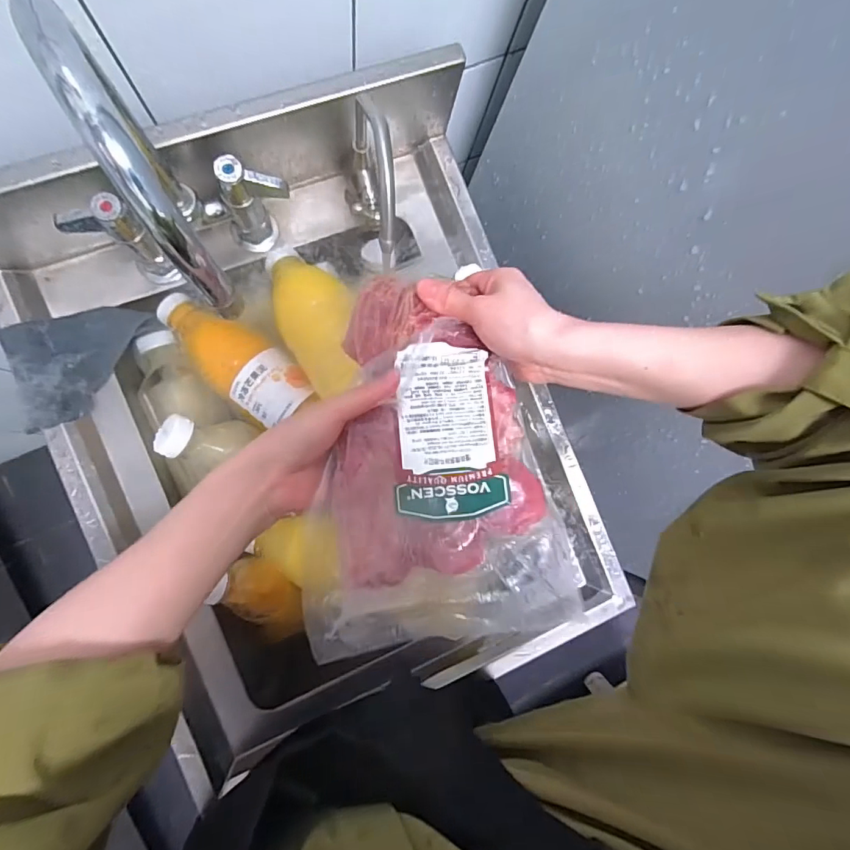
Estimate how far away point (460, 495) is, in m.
0.303
